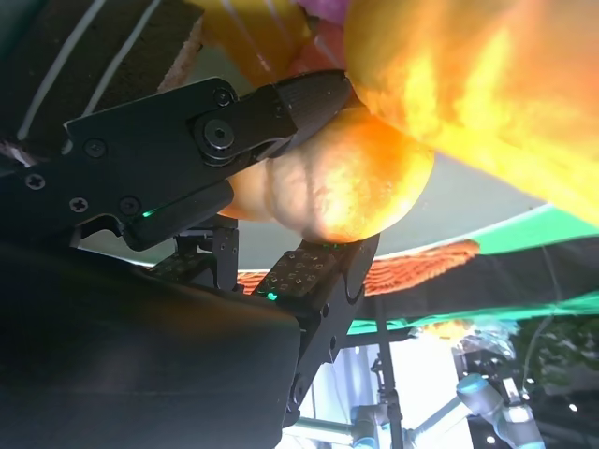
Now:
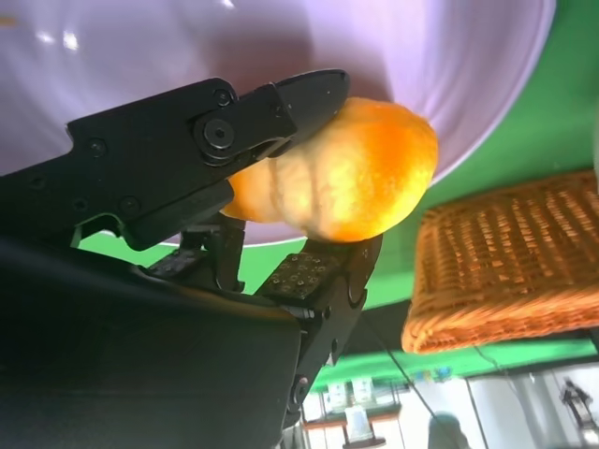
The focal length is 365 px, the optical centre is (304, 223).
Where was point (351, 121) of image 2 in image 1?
moved
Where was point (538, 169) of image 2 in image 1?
hidden
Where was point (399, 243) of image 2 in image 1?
hidden
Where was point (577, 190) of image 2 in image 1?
hidden
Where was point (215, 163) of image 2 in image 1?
on the gripper
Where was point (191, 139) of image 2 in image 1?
on the gripper
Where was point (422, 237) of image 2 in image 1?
hidden
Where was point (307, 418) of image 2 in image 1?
hidden
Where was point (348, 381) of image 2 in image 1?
hidden
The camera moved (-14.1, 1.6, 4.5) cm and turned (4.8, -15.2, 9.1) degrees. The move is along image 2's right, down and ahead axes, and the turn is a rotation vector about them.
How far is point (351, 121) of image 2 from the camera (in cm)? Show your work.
Same point in image 1: it moved, so can't triangulate
Depth by eye: about 10.3 cm
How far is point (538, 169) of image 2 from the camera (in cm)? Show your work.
Same point in image 1: hidden, so can't triangulate
Depth by eye: about 22.5 cm
